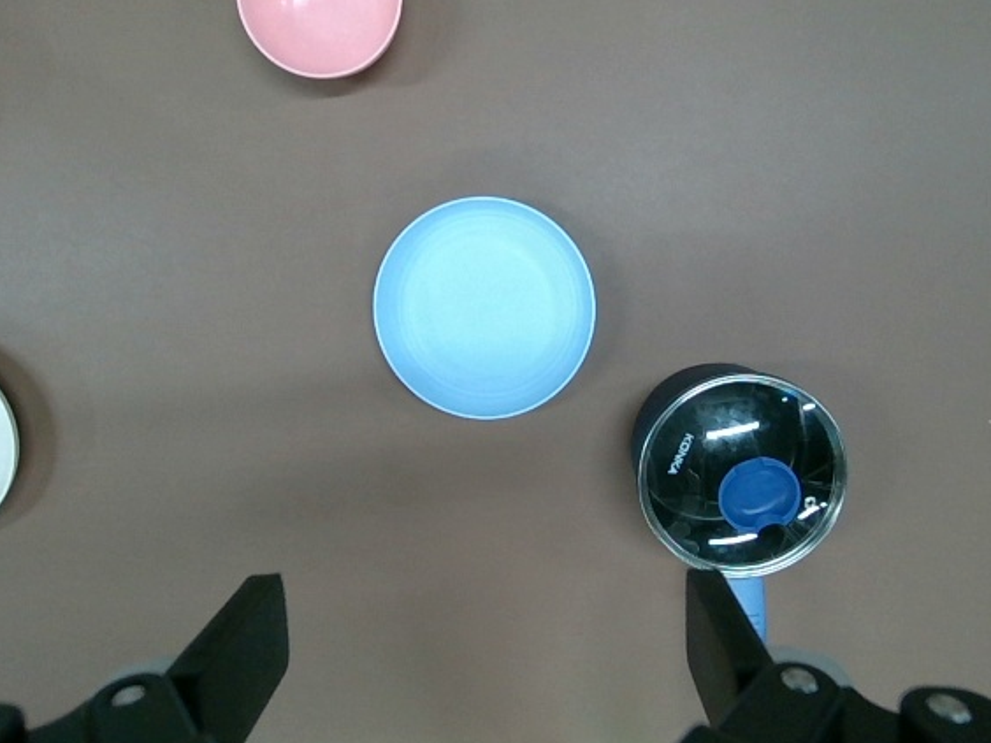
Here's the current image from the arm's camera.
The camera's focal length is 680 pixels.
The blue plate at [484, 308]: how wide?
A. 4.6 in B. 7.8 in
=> B. 7.8 in
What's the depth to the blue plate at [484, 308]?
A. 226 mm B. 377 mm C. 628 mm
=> C. 628 mm
